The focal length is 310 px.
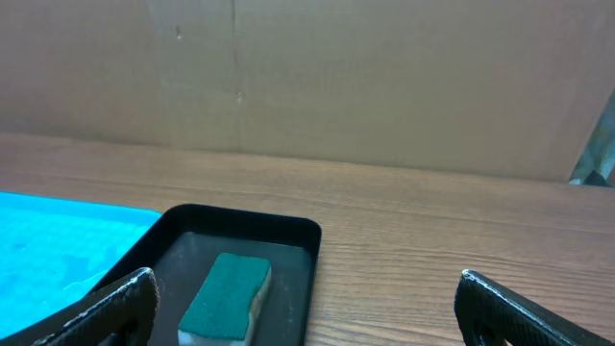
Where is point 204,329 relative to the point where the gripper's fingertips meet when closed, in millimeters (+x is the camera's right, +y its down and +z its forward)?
(-79, 90, 150)

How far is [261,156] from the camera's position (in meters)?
0.647

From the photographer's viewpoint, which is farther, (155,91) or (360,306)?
(155,91)

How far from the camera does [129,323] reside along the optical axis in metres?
0.082

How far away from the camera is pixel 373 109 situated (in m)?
0.582

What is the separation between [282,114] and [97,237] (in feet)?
1.186

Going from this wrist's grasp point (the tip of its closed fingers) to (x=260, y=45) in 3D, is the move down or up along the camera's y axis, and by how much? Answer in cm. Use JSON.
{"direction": "up", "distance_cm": 25.7}

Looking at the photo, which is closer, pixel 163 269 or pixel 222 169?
pixel 163 269

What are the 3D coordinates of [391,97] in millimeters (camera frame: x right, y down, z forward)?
(159, -136, 570)

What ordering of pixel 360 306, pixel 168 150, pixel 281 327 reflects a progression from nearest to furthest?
1. pixel 281 327
2. pixel 360 306
3. pixel 168 150

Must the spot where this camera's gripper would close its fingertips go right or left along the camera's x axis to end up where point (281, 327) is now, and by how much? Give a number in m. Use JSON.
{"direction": "left", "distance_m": 0.022}

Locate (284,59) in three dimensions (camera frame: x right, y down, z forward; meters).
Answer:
(-0.035, -0.201, 0.554)

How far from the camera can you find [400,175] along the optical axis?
59.8 cm

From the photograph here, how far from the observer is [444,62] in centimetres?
53.5

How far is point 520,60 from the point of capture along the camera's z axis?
0.523 m

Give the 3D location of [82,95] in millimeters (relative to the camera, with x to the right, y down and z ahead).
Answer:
(-450, -154, 624)

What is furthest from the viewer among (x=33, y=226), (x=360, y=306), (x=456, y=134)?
(x=456, y=134)

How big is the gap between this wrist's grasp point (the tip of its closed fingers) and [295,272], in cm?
26.5

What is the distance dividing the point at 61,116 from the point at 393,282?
0.727m

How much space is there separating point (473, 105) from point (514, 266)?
0.304 m

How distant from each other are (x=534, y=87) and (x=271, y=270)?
545 mm

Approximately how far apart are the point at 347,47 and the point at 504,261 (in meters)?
0.401

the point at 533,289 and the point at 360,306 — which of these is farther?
the point at 533,289

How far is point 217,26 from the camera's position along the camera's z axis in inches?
21.18

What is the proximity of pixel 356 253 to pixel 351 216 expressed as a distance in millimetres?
81

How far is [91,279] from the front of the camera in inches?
12.52

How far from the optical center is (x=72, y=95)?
2.054 ft
